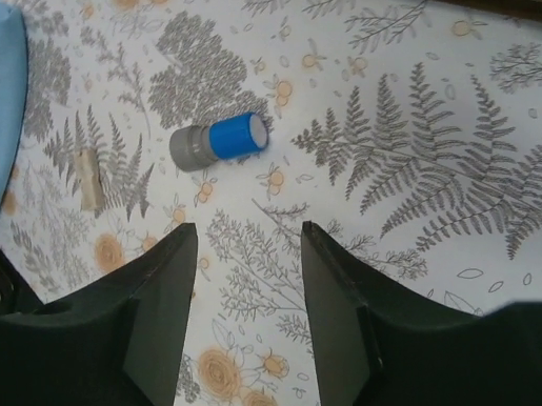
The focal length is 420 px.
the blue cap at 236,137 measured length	3.9 centimeters
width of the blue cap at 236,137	2.4 centimeters
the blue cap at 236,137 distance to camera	26.6 centimeters
